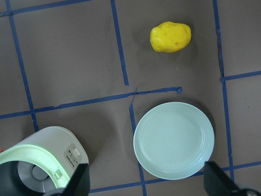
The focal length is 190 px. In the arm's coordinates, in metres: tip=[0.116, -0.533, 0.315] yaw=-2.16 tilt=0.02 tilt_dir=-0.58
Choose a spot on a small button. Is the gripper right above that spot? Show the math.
Small button: at (76, 153)
Spot straight below the gripper: (136, 111)
Gap right in the image ≈ -0.134 m
Gap up in the image ≈ -0.078 m
Image right, in the arm's axes = (cos(yaw), sin(yaw)) = (cos(-2.16), sin(-2.16)) = (-0.556, -0.831)
Image up, in the arm's axes = (-sin(yaw), cos(yaw)) = (0.831, -0.556)
Move = gap right × image right + gap up × image up = -0.134 × (-0.556, -0.831) + (-0.078) × (0.831, -0.556) = (0.010, 0.155) m
Target = tip + move = (0.116, -0.533) + (0.010, 0.155) = (0.126, -0.378) m
Length of the move = √(0.010² + 0.155²) = 0.155 m
Lined up (within 0.02 m)? 0.155 ≥ 0.02, so no
